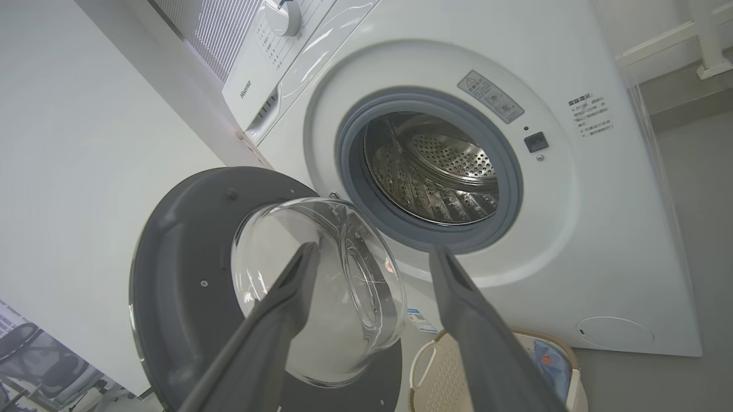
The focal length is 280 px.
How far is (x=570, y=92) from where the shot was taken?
0.278 m

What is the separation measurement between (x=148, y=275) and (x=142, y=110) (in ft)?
5.334

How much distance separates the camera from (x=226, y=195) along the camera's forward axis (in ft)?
1.055

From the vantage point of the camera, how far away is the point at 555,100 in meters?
0.288

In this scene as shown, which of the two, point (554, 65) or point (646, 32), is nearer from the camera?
point (554, 65)

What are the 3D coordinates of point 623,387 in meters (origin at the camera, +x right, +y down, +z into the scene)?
(0.438, 0.306, 0.449)

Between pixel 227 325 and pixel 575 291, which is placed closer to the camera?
pixel 227 325

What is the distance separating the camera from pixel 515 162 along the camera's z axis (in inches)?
14.77

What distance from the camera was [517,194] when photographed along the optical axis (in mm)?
401

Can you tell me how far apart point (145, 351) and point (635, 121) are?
0.500 meters

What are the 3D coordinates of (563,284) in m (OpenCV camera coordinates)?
(0.318, 0.125, 0.441)

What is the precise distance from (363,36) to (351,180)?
0.272 m

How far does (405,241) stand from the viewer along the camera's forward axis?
1.936 feet

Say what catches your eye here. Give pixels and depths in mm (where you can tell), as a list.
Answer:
- white wall [85, 171]
- door [183, 257]: 264 mm

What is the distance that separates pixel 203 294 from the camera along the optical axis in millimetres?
263

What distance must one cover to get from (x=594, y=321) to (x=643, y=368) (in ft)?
0.391

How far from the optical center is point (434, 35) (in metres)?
0.307

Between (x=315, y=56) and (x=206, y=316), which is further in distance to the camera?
(x=315, y=56)
